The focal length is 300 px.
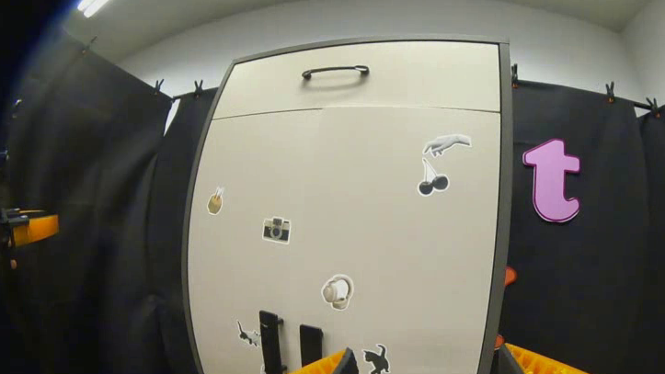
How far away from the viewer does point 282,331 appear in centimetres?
39.6

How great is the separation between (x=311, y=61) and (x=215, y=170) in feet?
0.953

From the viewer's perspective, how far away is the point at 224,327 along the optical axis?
0.450 m

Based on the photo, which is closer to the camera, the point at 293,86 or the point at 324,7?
the point at 293,86

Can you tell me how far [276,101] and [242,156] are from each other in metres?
0.127

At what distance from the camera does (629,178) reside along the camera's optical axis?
1.770 feet

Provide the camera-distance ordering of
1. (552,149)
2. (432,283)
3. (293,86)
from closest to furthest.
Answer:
(432,283) < (293,86) < (552,149)

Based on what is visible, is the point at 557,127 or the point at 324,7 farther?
the point at 324,7

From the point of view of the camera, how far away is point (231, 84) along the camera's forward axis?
598 millimetres

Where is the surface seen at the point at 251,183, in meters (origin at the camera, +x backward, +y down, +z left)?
(-0.484, -0.009, 0.138)

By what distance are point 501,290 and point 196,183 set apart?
1.860 feet

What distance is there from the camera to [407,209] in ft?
1.198

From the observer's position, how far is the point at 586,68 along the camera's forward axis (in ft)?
3.469

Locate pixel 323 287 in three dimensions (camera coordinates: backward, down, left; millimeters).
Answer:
(-379, 152, 18)

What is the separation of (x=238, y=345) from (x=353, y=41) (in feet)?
2.164

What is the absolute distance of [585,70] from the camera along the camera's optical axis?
105.7cm

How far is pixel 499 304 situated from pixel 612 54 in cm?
197.9

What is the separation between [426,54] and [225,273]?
53.7cm

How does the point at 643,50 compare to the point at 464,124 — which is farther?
the point at 643,50

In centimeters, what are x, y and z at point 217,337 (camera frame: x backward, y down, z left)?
(-45.5, 29.8, 24.0)

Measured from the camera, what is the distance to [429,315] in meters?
0.323

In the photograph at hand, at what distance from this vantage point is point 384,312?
0.342 meters

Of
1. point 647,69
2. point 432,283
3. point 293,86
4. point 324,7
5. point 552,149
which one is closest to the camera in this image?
point 432,283
